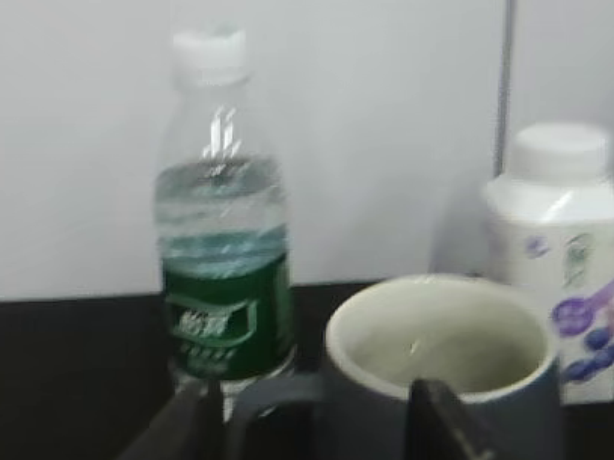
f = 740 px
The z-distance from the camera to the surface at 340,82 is 423 mm.
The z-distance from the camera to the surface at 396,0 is 406 mm.
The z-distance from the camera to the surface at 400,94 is 427 mm.
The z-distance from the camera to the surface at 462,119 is 433 mm.
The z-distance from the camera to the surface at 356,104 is 429 mm.
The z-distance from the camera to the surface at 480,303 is 288 mm.
